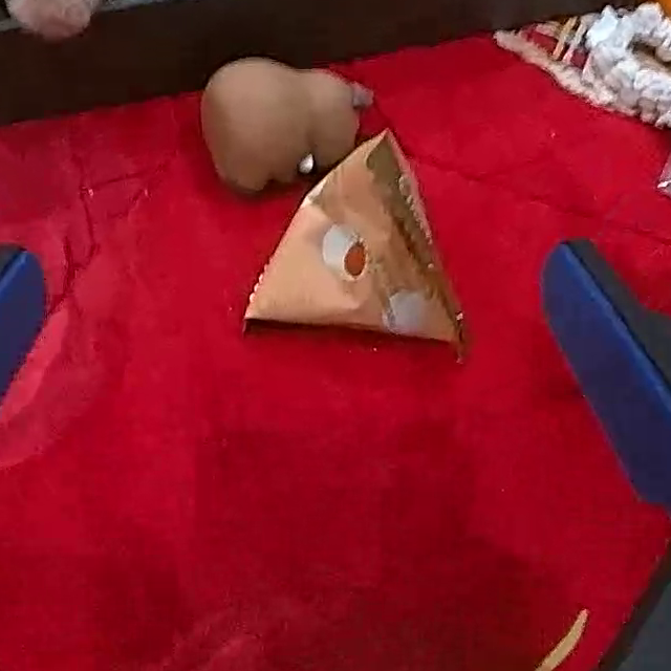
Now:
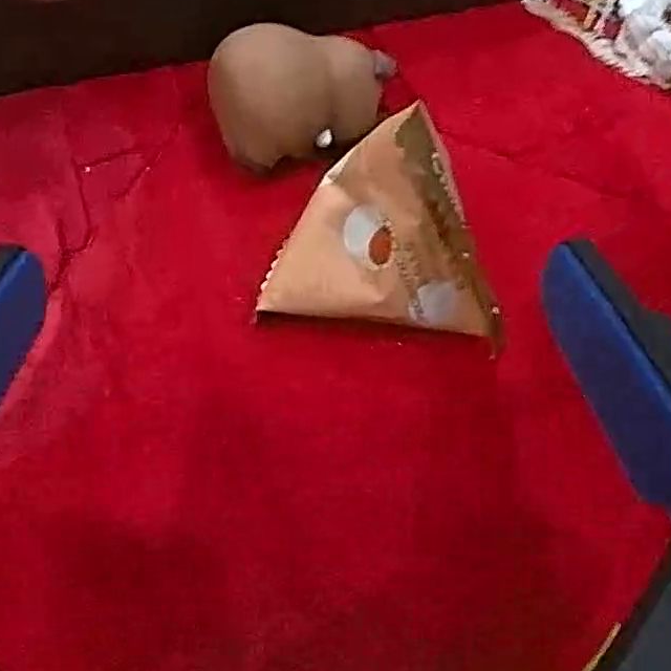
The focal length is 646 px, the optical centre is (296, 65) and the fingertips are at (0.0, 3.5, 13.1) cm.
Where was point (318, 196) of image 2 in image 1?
[299, 215]
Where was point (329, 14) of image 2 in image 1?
[313, 49]
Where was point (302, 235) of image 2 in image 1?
[285, 250]
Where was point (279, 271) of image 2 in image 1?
[265, 282]
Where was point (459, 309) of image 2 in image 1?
[428, 317]
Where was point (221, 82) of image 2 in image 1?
[214, 113]
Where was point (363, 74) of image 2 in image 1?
[342, 106]
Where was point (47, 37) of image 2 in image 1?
[55, 71]
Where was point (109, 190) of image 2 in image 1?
[110, 210]
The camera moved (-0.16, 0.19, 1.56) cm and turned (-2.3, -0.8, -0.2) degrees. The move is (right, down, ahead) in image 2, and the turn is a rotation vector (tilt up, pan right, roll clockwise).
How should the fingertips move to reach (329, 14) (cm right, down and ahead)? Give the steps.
Same point in image 1: (313, 49)
Lens distortion: small
Without the rotation = (313, 49) rotated by (2.3, 0.8, 0.2) degrees = (322, 23)
Shift in y = 23 - 14 = 9 px, too small to triangulate
Depth ≈ 18.2 cm
Right of the camera = (x - centre x) × depth / focal length = (329 - 296) × 18.2 / 646 = 0.9 cm
Down from the camera = (y - centre y) × depth / focal length = (14 - 65) × 18.2 / 646 = -1.4 cm
Offset = (right, down, depth) - fingertips = (0.9, -1.4, 18.2) - (0.0, 3.5, 13.1) = (0.9, -4.9, 5.1) cm
Would closing now pinch that exact spot? no
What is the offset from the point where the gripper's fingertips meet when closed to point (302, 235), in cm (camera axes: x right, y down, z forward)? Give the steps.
Same point in image 1: (285, 250)
Lens distortion: too large to triangulate
Depth ≈ 12.5 cm
Right of the camera = (x - centre x) × depth / focal length = (302 - 296) × 12.5 / 646 = 0.1 cm
Down from the camera = (y - centre y) × depth / focal length = (235 - 65) × 12.5 / 646 = 3.3 cm
Offset = (right, down, depth) - fingertips = (0.1, 3.3, 12.5) - (0.0, 3.5, 13.1) = (0.1, -0.2, -0.6) cm
Would closing now pinch that exact spot? yes
